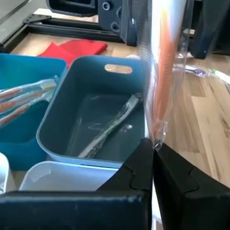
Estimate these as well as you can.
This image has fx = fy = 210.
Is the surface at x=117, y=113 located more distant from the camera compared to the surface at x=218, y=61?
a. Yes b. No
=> b
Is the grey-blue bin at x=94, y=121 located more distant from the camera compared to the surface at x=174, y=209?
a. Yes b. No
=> a
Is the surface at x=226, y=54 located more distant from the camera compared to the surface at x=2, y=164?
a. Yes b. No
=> a
